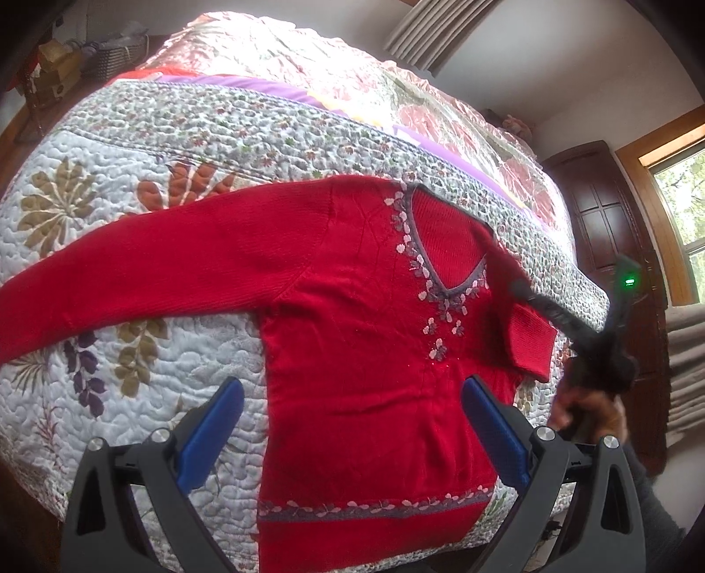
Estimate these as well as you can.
the spot at pixel (x=184, y=302) vs the spot at pixel (x=379, y=514), which is further away -> Of the spot at pixel (x=184, y=302) and the spot at pixel (x=379, y=514), the more distant from the viewpoint is the spot at pixel (x=379, y=514).
Relative to the camera, is the spot at pixel (x=413, y=186) nearer than the spot at pixel (x=326, y=438)? -> no
Please determine whether the spot at pixel (x=199, y=356) is closer to the camera than the spot at pixel (x=505, y=127). -> yes
Camera distance of the spot at pixel (x=349, y=518) (mm)? -> Looking through the camera, the spot at pixel (x=349, y=518) is about 250 mm away.
Next, the distance between the spot at pixel (x=413, y=186) and the spot at pixel (x=184, y=302). Answer in mm. -> The Euclidean distance from the spot at pixel (x=413, y=186) to the spot at pixel (x=184, y=302) measures 315 mm.
Find the real distance, not the image one, between the spot at pixel (x=505, y=127) and the spot at pixel (x=326, y=438). Answer in mm. -> The real-world distance between the spot at pixel (x=505, y=127) and the spot at pixel (x=326, y=438) is approximately 1914 mm.
